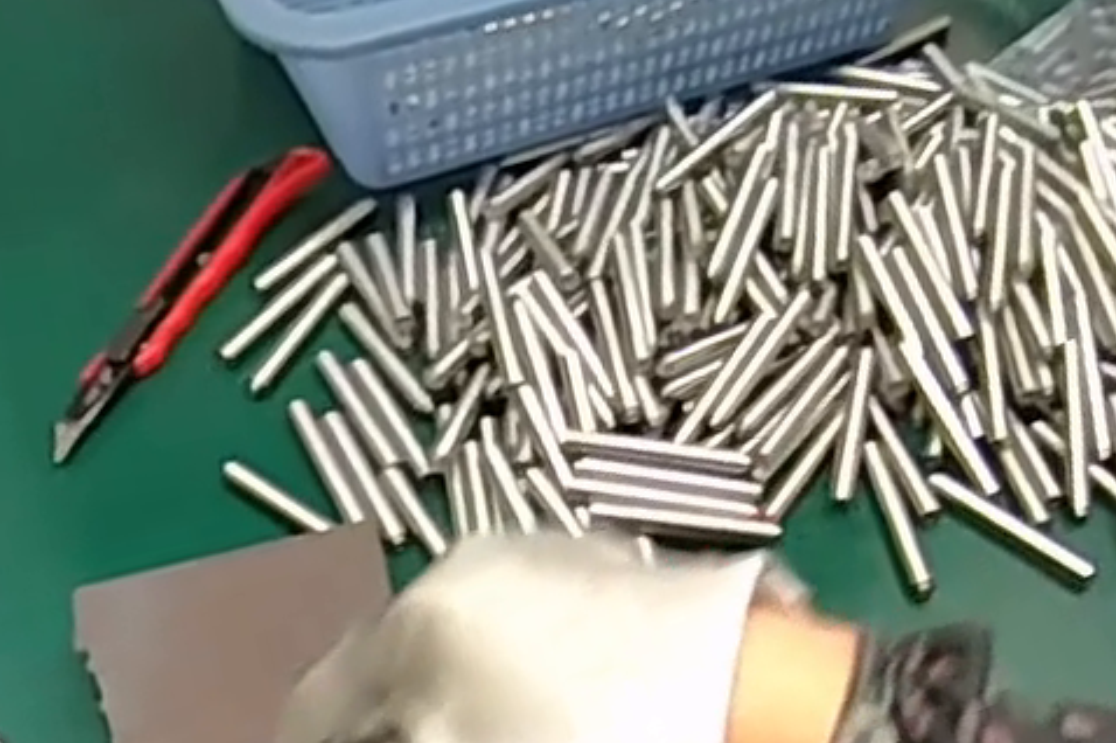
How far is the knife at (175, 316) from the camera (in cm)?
50.6
